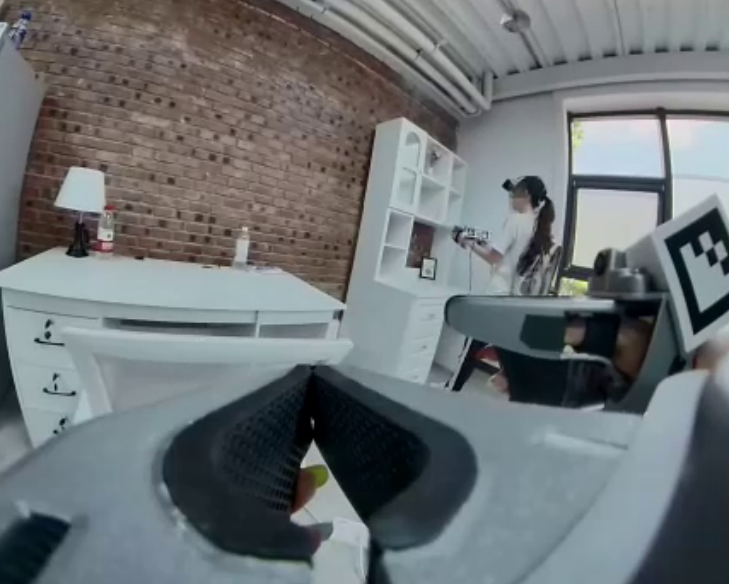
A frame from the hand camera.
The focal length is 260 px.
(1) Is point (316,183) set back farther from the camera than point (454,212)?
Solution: no
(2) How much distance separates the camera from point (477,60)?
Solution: 1.91 m
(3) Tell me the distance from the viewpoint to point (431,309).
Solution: 1.68 m
